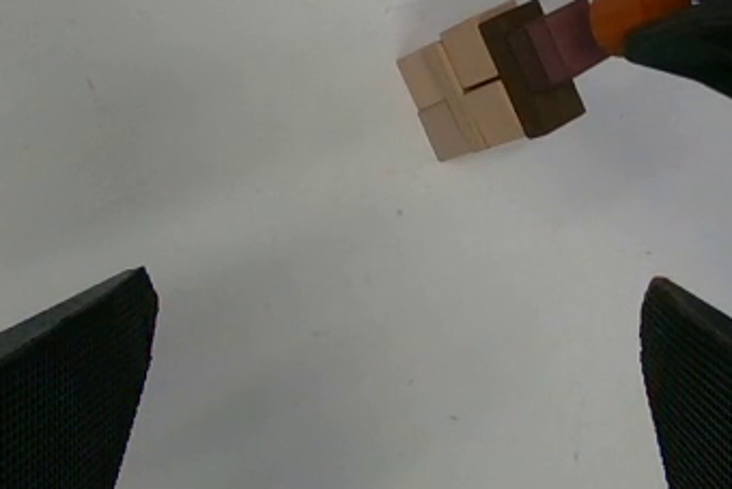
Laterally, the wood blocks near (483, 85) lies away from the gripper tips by 0.03 meters right.
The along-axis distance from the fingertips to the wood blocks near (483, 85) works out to 0.22 meters.
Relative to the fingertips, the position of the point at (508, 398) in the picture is lower.
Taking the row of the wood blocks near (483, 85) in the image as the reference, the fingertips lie below it.
